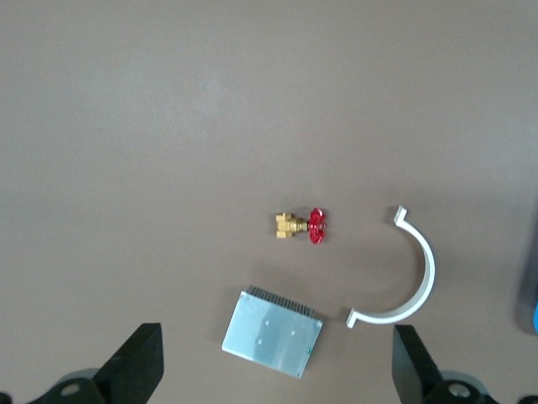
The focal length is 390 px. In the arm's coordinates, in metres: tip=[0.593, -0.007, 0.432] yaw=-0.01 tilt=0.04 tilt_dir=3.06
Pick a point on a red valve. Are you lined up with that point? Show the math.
Red valve: at (317, 216)
Spot straight below the gripper: (308, 214)
Error right in the image: about 0.015 m
Error up in the image: about 0.001 m
Image right, in the arm's axes = (cos(yaw), sin(yaw)) = (cos(-0.01), sin(-0.01)) = (1.000, -0.010)
Image up, in the arm's axes = (-sin(yaw), cos(yaw)) = (0.010, 1.000)
Move = error right * image right + error up * image up = 0.015 * (1.000, -0.010) + 0.001 * (0.010, 1.000) = (0.015, 0.001) m
New position = tip + move = (0.593, -0.007) + (0.015, 0.001) = (0.608, -0.006) m
Length of the move = sqrt(0.015^2 + 0.001^2) = 0.015 m
Lined up (within 0.02 m)? 0.015 < 0.02, so yes
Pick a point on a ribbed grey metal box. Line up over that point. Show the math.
Ribbed grey metal box: at (273, 332)
Spot straight below the gripper: (308, 214)
Error right in the image: about -0.054 m
Error up in the image: about -0.174 m
Image right, in the arm's axes = (cos(yaw), sin(yaw)) = (cos(-0.01), sin(-0.01)) = (1.000, -0.010)
Image up, in the arm's axes = (-sin(yaw), cos(yaw)) = (0.010, 1.000)
Move = error right * image right + error up * image up = -0.054 * (1.000, -0.010) + (-0.174) * (0.010, 1.000) = (-0.056, -0.173) m
New position = tip + move = (0.593, -0.007) + (-0.056, -0.173) = (0.537, -0.180) m
Length of the move = sqrt((-0.056)^2 + (-0.173)^2) = 0.182 m
Already lined up (within 0.02 m)? 0.182 >= 0.02, so no
